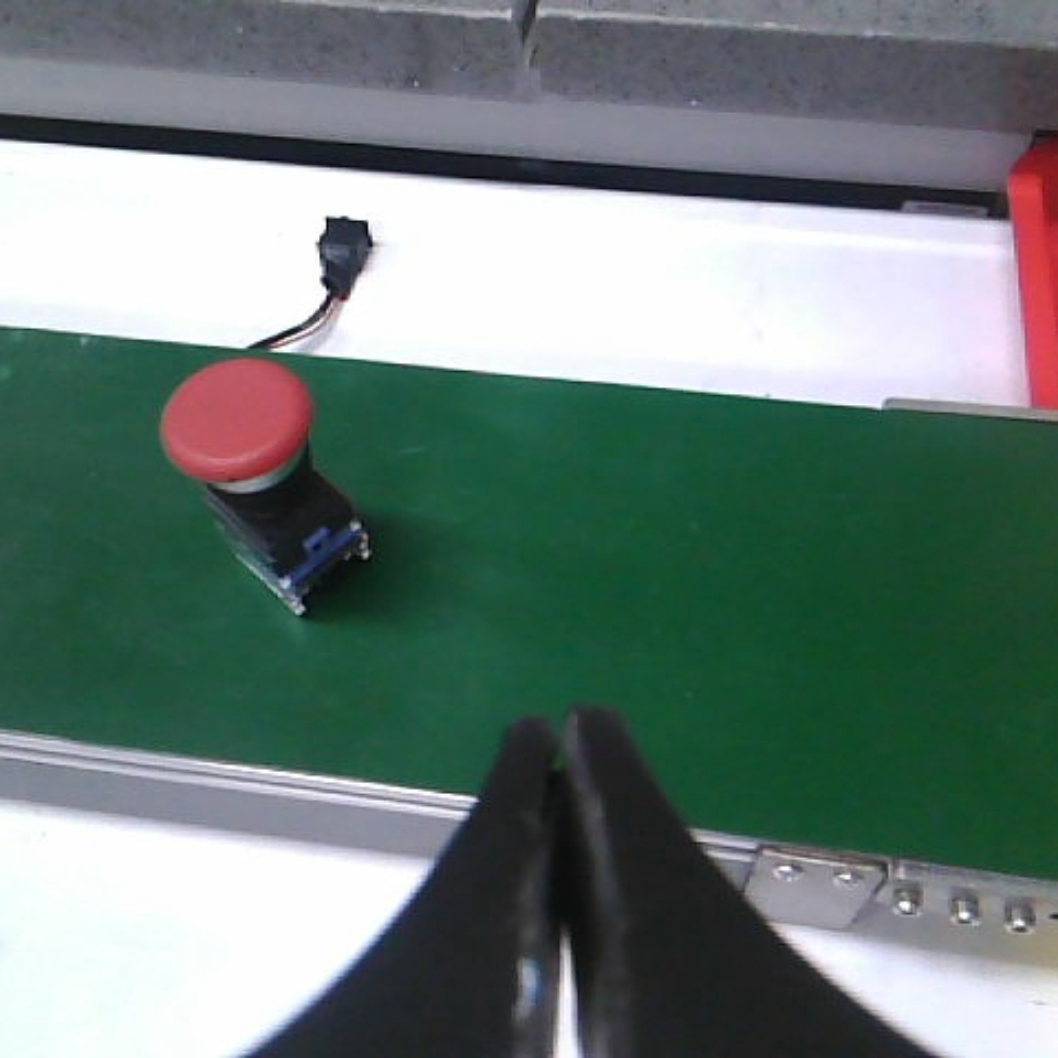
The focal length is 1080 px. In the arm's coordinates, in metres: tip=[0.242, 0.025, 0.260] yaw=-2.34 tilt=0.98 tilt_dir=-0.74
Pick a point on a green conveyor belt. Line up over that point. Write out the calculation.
Green conveyor belt: pixel (860, 627)
Where the gripper would land: below the image
Gap right in the image ~ 0.077 m
Gap up in the image ~ 0.115 m
Image right, in the arm's axes = (cos(yaw), sin(yaw)) = (cos(-2.34), sin(-2.34)) = (-0.696, -0.718)
Image up, in the arm's axes = (-sin(yaw), cos(yaw)) = (0.718, -0.696)
Move = gap right * image right + gap up * image up = 0.077 * (-0.696, -0.718) + 0.115 * (0.718, -0.696) = (0.029, -0.135) m
New position = tip + move = (0.242, 0.025) + (0.029, -0.135) = (0.271, -0.110) m
Distance to move = sqrt(0.029**2 + (-0.135)**2) = 0.138 m
Lined up to begin with (within 0.02 m)? 0.138 >= 0.02, so no
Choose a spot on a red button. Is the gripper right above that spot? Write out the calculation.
Red button: pixel (234, 424)
Where the gripper would land: below the image
Gap right in the image ~ -0.084 m
Gap up in the image ~ 0.125 m
Image right, in the arm's axes = (cos(yaw), sin(yaw)) = (cos(-2.34), sin(-2.34)) = (-0.696, -0.718)
Image up, in the arm's axes = (-sin(yaw), cos(yaw)) = (0.718, -0.696)
Move = gap right * image right + gap up * image up = -0.084 * (-0.696, -0.718) + 0.125 * (0.718, -0.696) = (0.148, -0.027) m
New position = tip + move = (0.242, 0.025) + (0.148, -0.027) = (0.390, -0.002) m
Distance to move = sqrt(0.148**2 + (-0.027)**2) = 0.150 m
Lined up (within 0.02 m)? 0.150 >= 0.02, so no
